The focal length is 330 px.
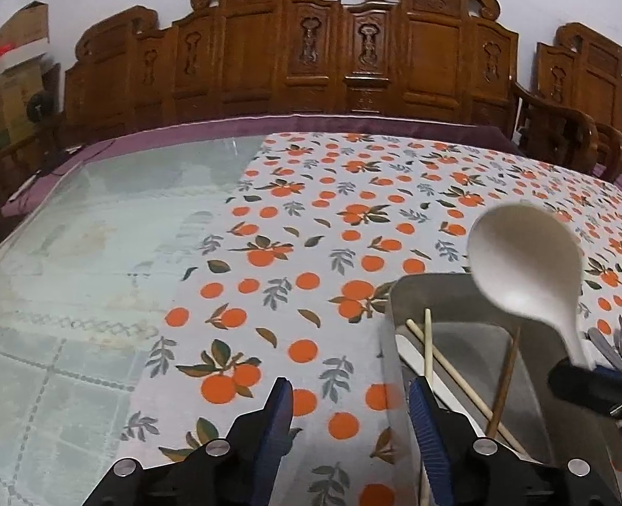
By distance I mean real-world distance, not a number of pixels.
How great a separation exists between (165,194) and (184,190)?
3.3 centimetres

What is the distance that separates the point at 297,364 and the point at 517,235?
0.556 ft

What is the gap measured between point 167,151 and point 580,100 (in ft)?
5.12

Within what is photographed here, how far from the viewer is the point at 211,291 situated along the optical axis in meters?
0.29

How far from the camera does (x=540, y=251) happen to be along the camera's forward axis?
0.395 ft

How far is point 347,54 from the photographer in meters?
1.08

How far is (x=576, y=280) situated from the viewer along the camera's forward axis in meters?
0.11

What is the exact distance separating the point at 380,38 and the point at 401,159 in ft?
2.81

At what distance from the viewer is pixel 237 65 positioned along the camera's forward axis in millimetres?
1138

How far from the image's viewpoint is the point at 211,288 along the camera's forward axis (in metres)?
0.29

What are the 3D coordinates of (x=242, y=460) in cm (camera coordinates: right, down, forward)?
(-2.0, 5.4, 7.2)

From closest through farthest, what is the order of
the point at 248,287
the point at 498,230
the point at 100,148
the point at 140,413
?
the point at 498,230 < the point at 140,413 < the point at 248,287 < the point at 100,148

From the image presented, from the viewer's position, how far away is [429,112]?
1118mm

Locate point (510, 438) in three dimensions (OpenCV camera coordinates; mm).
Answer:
(130, 119, 158)

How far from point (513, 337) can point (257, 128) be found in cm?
102.0

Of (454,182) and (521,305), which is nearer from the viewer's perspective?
(521,305)

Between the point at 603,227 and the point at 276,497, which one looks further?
the point at 603,227

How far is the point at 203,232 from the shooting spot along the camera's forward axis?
14.64 inches

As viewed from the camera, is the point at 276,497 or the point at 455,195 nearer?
the point at 276,497

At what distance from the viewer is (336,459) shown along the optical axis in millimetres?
168

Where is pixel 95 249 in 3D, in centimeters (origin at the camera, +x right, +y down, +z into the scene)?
(-29.4, -1.7, 37.4)

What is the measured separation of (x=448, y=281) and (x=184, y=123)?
136.6 centimetres

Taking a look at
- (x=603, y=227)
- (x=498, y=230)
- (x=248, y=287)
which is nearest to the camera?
(x=498, y=230)
